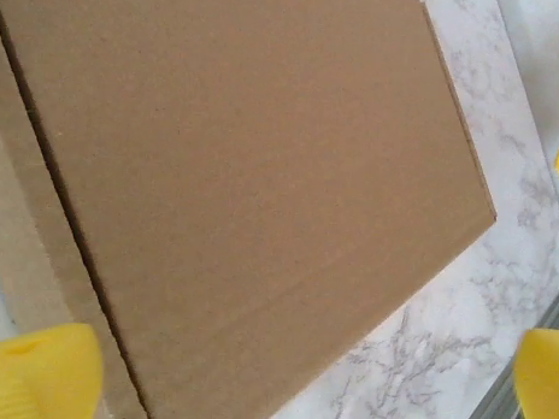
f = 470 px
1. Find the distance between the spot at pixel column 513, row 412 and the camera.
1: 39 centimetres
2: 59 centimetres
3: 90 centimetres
1
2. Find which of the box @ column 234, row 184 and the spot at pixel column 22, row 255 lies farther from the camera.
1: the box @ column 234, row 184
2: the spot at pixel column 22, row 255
1
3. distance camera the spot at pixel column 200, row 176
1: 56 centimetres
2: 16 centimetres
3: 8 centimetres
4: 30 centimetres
2
